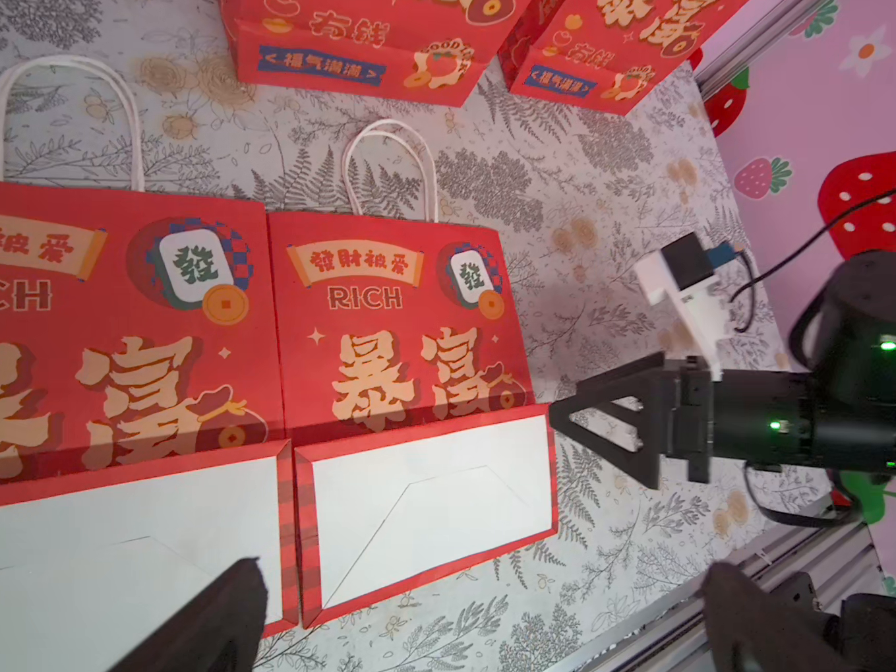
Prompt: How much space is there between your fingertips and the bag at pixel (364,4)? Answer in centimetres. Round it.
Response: 36 centimetres

